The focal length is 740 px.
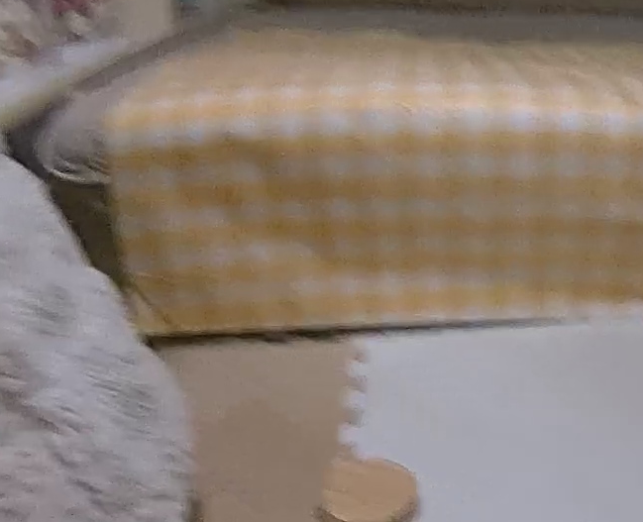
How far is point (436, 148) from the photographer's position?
606mm

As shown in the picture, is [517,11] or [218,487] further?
[517,11]

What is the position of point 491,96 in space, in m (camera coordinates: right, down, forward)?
(0.138, -0.141, 0.600)

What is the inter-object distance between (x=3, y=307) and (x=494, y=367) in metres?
0.42

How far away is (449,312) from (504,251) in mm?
82

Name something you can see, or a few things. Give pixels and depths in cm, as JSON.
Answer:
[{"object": "foam floor mat", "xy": [542, 427], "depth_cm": 53.6}]

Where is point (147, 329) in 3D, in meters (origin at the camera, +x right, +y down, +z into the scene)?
(-0.172, 0.063, 0.712)

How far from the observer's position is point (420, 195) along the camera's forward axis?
24.81 inches

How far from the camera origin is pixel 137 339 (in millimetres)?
466

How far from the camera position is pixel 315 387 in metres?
0.63

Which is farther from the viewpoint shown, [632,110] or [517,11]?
[517,11]

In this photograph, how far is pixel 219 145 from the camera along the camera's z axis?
2.089 feet

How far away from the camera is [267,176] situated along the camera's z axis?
0.64 m

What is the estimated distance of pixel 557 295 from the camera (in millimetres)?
668

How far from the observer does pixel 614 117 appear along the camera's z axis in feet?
1.90

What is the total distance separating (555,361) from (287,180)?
11.07 inches

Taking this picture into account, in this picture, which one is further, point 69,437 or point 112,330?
point 112,330

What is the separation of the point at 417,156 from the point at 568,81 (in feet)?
0.53
